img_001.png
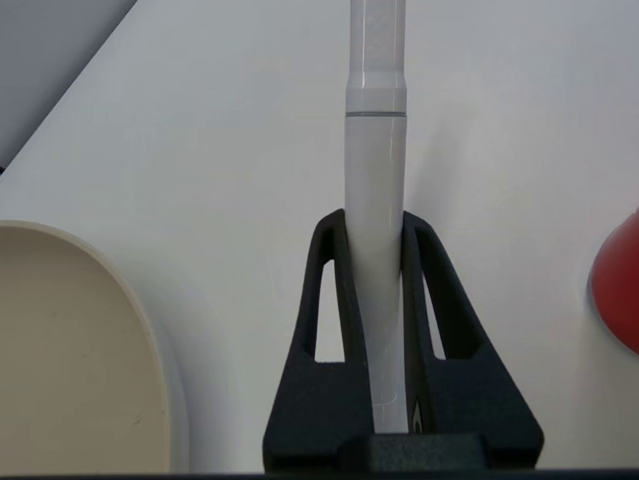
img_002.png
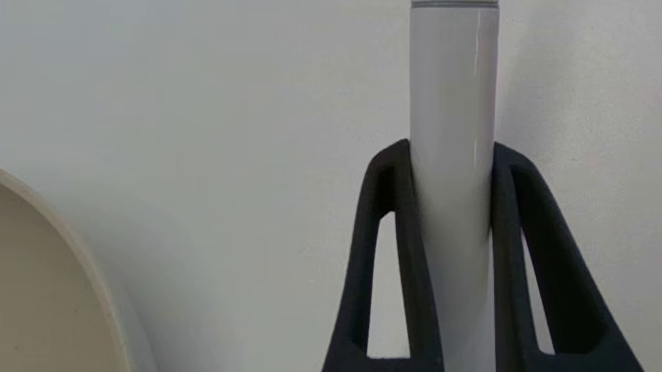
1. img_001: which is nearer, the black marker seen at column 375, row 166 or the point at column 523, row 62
black marker seen at column 375, row 166
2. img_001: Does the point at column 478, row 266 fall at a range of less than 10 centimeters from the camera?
No
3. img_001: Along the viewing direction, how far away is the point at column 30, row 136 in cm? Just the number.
28.6
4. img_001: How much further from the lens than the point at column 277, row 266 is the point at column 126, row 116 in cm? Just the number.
7.2
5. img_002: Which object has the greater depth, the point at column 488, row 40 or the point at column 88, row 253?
point at column 88, row 253
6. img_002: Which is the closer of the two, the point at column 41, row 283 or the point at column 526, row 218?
point at column 526, row 218
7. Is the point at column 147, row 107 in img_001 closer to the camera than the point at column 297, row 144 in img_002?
No
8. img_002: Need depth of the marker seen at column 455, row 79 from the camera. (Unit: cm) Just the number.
10.9
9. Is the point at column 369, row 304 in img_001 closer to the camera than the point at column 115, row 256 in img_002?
Yes
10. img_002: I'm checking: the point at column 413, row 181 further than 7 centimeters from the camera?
Yes
